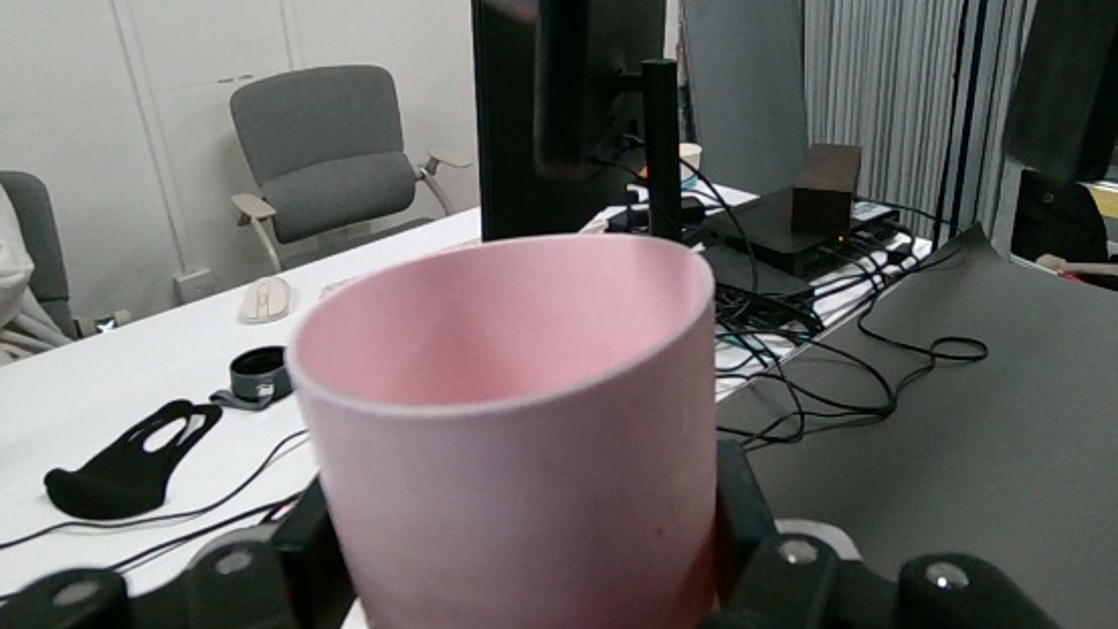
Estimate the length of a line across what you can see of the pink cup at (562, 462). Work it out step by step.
Actual span ≈ 5.7 cm
Edges: (320, 462), (714, 462)
Span in pixels = 714 - 320 = 394 px
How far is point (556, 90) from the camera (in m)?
0.164
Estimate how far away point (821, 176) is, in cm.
114.6
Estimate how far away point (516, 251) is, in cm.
15.7
